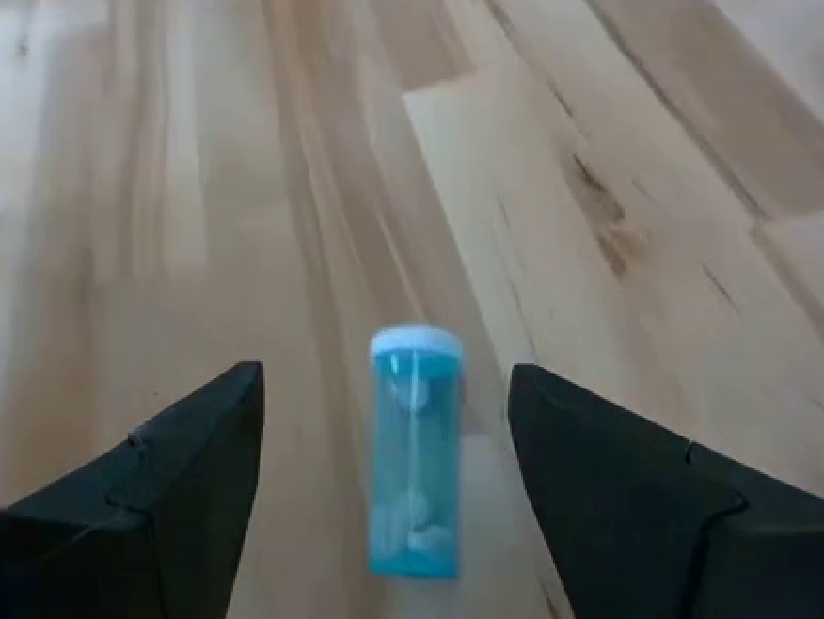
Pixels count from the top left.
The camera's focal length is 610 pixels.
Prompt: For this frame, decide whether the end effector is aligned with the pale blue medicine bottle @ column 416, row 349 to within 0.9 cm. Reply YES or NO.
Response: NO

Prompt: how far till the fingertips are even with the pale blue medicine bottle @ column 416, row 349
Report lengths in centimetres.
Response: About 5.5 cm

